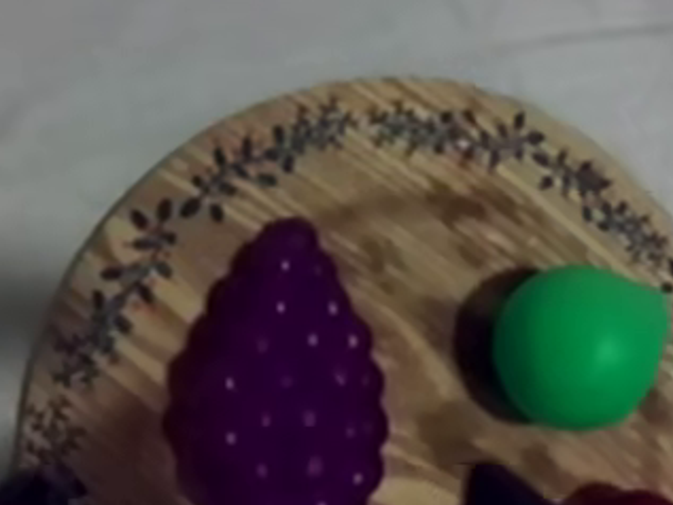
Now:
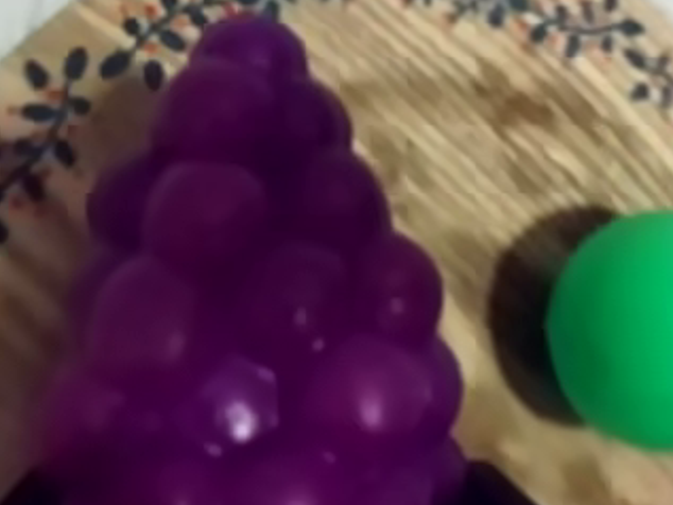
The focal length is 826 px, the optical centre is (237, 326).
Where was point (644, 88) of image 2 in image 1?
[549, 179]
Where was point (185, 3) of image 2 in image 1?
[231, 162]
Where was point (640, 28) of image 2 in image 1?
[541, 137]
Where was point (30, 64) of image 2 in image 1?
[134, 212]
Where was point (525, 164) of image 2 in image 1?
[469, 245]
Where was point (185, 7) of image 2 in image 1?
[232, 164]
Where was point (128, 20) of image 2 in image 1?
[195, 177]
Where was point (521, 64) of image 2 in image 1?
[459, 176]
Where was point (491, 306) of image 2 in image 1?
[454, 344]
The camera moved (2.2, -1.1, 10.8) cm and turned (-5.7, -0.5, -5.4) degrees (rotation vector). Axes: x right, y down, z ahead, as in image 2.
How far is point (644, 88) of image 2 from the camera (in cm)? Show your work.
Same point in image 1: (549, 179)
Lens distortion: too large to triangulate
Depth ≈ 22.4 cm
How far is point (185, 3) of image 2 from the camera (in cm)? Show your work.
Same point in image 1: (231, 162)
Lens distortion: too large to triangulate
Depth ≈ 20.4 cm
